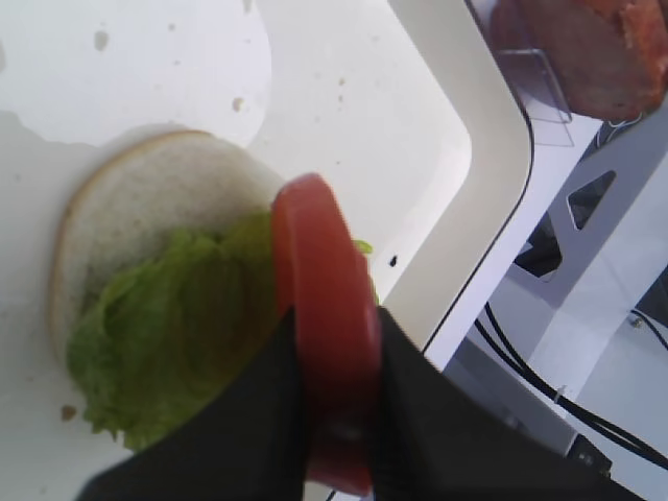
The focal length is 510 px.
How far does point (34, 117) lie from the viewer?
126 millimetres

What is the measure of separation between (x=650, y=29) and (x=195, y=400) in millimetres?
167

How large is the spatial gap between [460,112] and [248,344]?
136mm

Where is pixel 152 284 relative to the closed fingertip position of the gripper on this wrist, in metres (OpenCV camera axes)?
(-0.044, -0.014, 0.000)

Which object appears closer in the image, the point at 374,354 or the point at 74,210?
the point at 374,354

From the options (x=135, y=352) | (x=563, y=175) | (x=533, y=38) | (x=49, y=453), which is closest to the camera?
(x=135, y=352)

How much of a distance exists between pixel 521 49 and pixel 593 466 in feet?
0.870

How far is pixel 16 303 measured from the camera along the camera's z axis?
0.134m

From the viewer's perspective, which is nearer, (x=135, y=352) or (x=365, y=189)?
(x=135, y=352)

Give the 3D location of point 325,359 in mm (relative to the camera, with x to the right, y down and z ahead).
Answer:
(-2, 24, 91)

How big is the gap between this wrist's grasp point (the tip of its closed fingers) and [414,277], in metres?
0.103

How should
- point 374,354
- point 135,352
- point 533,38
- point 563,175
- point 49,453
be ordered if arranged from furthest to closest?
point 563,175 > point 533,38 > point 49,453 > point 135,352 > point 374,354

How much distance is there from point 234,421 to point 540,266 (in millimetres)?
460

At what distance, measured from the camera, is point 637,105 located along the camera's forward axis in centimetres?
18.1

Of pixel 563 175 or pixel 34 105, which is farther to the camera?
pixel 563 175

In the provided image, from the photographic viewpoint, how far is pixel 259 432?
6.8 cm

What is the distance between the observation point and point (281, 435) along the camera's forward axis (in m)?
0.068

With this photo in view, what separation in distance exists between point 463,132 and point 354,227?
0.067m

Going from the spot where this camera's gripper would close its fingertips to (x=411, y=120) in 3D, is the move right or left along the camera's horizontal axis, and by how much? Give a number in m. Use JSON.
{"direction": "right", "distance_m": 0.029}

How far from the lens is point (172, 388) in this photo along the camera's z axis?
123mm

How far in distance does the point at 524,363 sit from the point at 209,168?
12.41 inches

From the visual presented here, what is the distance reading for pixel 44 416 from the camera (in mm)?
147

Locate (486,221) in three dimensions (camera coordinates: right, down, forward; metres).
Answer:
(0.064, -0.002, 0.217)

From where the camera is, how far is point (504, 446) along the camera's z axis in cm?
6.3

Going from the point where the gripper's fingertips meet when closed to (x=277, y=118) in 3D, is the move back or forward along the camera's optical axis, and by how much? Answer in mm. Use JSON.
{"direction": "forward", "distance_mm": 44}

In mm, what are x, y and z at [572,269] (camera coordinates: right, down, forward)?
(197, 36, 427)

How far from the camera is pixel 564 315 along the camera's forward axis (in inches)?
18.08
